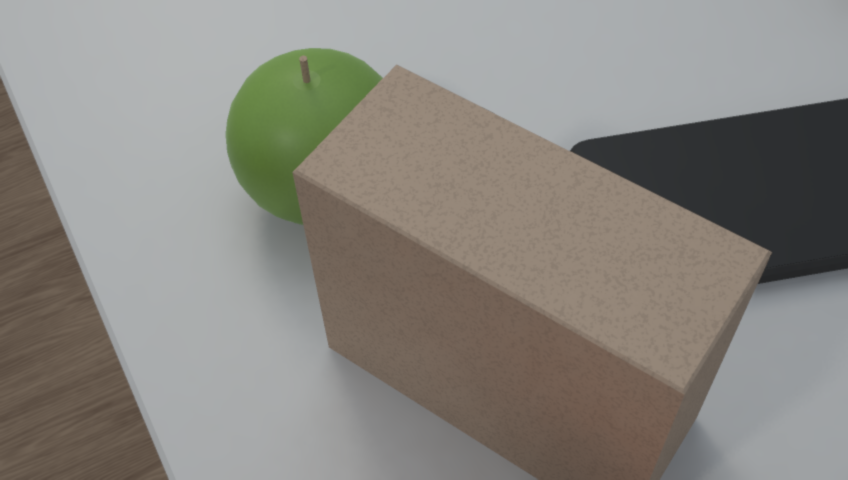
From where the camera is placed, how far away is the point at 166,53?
430 millimetres

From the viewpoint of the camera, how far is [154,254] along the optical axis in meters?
0.374

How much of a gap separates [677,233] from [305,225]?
10.1cm

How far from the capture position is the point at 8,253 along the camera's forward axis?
4.989 ft

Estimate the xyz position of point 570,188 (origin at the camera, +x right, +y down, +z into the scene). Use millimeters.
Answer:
(37, -13, 266)

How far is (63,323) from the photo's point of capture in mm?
1452

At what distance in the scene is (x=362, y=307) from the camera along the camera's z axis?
308 millimetres

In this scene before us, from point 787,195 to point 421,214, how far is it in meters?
0.170

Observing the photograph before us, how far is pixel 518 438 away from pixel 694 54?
19.4cm

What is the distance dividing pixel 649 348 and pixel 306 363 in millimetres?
142

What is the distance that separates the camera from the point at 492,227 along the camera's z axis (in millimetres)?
259

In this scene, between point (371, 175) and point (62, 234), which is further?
point (62, 234)

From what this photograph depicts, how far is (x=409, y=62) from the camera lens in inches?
16.69

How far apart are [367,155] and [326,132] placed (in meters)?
0.066

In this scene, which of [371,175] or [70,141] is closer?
[371,175]

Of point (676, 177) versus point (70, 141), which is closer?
point (676, 177)

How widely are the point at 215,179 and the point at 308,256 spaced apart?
2.02 inches

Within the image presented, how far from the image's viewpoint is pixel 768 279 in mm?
358

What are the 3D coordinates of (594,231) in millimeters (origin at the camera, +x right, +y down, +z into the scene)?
(42, -2, 258)

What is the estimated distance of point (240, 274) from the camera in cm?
36.8

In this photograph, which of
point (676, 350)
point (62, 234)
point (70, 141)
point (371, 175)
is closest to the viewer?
point (676, 350)

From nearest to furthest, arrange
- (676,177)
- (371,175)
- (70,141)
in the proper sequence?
(371,175) < (676,177) < (70,141)

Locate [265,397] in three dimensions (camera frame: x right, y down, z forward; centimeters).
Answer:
(-5.2, 5.1, 34.1)
